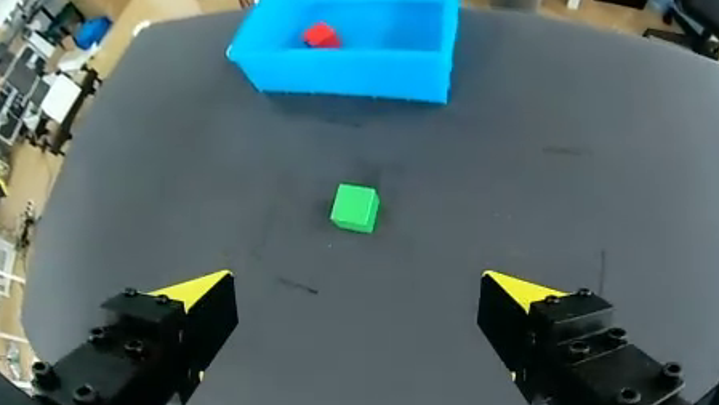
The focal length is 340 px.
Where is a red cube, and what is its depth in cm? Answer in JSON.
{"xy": [321, 34], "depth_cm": 34.7}
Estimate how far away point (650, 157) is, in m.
0.242
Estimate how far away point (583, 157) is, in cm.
26.1
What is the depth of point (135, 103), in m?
0.423
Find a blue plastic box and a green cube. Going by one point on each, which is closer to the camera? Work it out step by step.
Blue plastic box: pixel (388, 5), depth ~ 38.7 cm
Green cube: pixel (356, 202), depth ~ 25.8 cm
Comparison: 25.8 < 38.7
Answer: green cube
